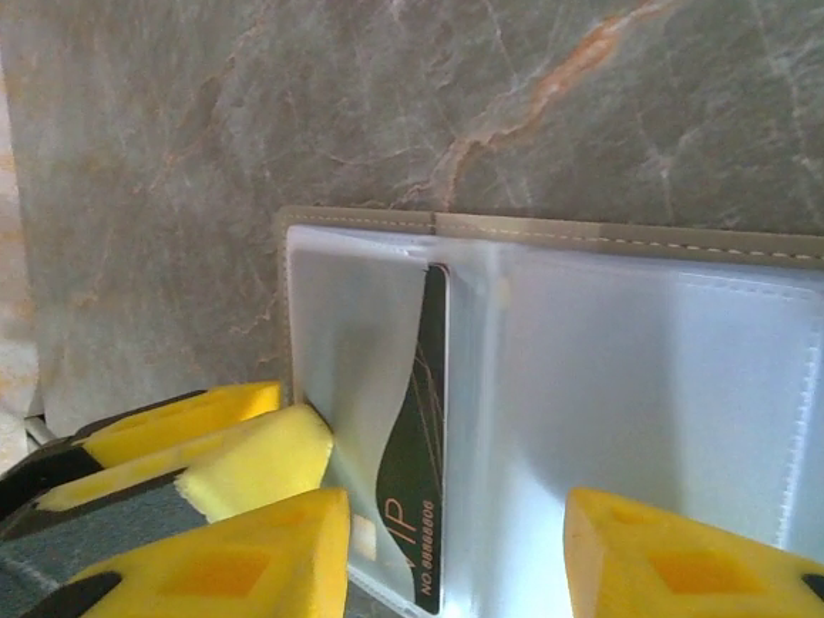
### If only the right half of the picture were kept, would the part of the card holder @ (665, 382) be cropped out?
no

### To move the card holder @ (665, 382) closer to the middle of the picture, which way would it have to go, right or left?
left

